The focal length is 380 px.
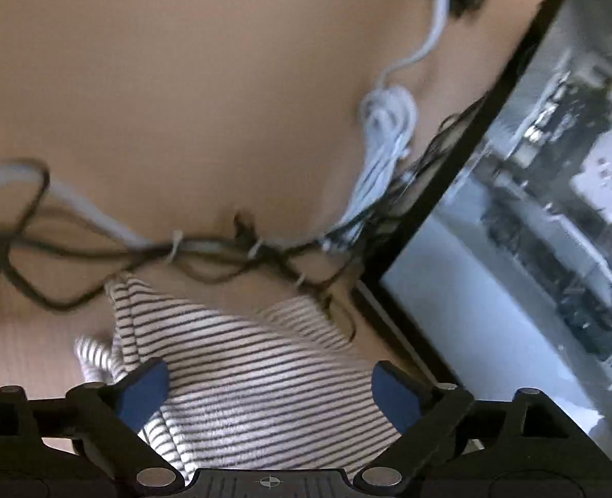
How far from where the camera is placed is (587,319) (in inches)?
9.25

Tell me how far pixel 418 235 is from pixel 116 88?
27.2cm

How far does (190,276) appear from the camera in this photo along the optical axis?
273 millimetres

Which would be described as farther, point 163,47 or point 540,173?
point 540,173

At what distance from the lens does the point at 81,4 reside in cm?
13.9

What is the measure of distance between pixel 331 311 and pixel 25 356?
0.25 m

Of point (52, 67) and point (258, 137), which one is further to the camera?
point (258, 137)

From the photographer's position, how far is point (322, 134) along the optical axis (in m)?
0.31

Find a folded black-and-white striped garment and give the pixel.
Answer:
[247, 371]

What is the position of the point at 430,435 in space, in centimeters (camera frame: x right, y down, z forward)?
(2.7, 3.9, 7.1)

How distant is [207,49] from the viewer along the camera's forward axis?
0.20 metres

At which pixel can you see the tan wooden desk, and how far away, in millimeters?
(144, 89), 197 millimeters

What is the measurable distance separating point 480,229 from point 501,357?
109 millimetres

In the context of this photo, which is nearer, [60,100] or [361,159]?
[60,100]

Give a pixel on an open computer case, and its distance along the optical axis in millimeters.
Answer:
[548,222], 263 millimeters

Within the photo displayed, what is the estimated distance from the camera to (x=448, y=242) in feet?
1.05

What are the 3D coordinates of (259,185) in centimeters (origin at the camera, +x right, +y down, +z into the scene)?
(-3.7, -5.2, 30.8)

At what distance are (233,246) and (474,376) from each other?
23.6 centimetres

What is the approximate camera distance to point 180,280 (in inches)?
10.38

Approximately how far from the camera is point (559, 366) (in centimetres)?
24.4
